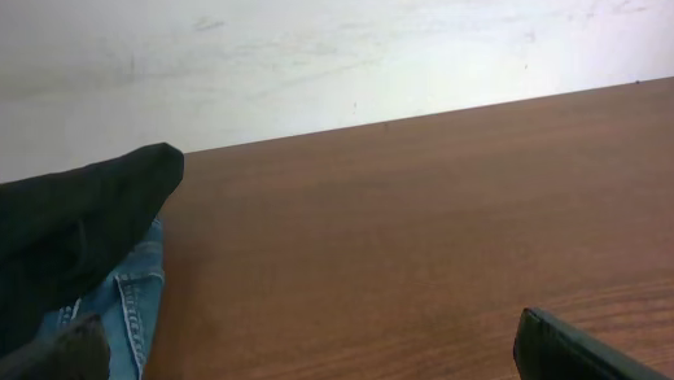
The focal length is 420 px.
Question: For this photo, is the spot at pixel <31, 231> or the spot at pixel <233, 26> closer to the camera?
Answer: the spot at pixel <31, 231>

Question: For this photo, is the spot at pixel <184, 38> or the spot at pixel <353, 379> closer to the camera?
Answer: the spot at pixel <353, 379>

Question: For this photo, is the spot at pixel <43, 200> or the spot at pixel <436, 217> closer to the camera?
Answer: the spot at pixel <43, 200>

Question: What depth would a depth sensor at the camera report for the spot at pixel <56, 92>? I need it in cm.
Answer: 53.7 cm

